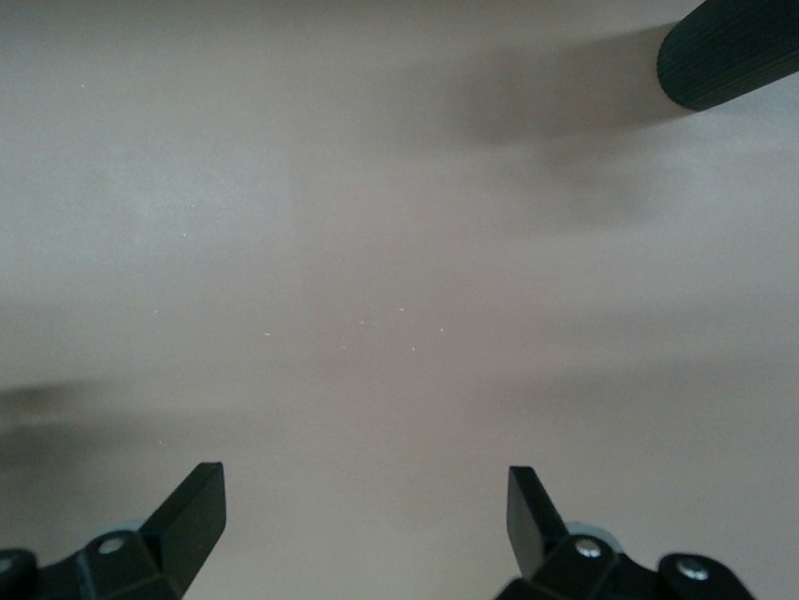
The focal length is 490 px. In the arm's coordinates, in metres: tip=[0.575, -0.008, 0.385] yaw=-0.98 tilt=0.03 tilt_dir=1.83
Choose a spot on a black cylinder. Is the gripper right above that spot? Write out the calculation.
Black cylinder: at (733, 46)
Going straight down, the gripper lands at: (398, 319)
Offset right in the picture ≈ 0.262 m
Offset up in the picture ≈ 0.230 m
Picture right, in the arm's axes = (cos(yaw), sin(yaw)) = (cos(-0.98), sin(-0.98)) = (0.557, -0.830)
Picture up, in the arm's axes = (-sin(yaw), cos(yaw)) = (0.830, 0.557)
Move = offset right * picture right + offset up * picture up = 0.262 * (0.557, -0.830) + 0.230 * (0.830, 0.557) = (0.337, -0.089) m
Goal = tip + move = (0.575, -0.008) + (0.337, -0.089) = (0.912, -0.097) m
Distance to move = sqrt(0.337^2 + (-0.089)^2) = 0.349 m
Lined up (within 0.02 m)? 0.349 >= 0.02, so no
